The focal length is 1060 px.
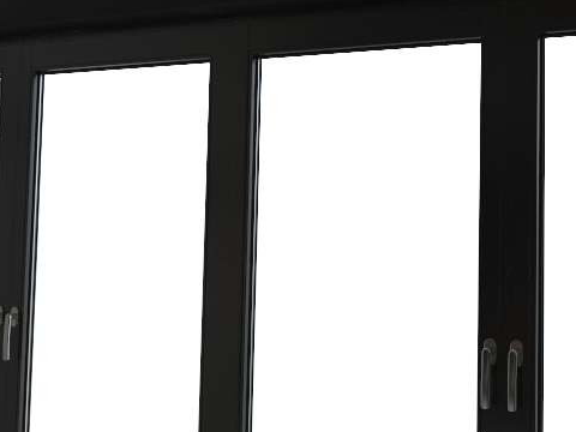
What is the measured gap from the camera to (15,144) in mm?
4198

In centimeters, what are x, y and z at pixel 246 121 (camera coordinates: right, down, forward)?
(-14, -33, 367)

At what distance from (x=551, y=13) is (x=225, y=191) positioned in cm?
126

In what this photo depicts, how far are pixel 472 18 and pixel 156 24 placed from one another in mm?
1228

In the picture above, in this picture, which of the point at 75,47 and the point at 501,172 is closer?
the point at 501,172

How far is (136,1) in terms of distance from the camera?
388 cm

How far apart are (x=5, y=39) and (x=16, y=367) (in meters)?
1.31

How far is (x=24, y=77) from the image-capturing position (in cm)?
419

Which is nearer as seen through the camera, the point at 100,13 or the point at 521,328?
the point at 521,328

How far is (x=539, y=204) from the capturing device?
318 cm

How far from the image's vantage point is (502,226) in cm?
321

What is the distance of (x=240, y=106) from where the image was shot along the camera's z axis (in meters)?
3.69

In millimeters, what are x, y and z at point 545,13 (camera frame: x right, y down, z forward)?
(775, -609, 3164)

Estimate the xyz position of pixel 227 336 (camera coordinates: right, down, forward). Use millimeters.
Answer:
(-208, 412, 3680)

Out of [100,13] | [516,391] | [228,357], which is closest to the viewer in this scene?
[516,391]

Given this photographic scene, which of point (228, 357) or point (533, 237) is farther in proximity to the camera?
point (228, 357)

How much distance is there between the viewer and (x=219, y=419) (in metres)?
3.69

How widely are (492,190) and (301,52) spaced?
0.83 metres

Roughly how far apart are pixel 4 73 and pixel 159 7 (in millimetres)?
810

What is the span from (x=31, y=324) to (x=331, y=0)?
175 centimetres

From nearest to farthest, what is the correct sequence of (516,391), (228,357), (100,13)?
(516,391), (228,357), (100,13)

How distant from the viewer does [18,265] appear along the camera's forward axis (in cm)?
416

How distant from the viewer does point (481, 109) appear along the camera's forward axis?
325cm
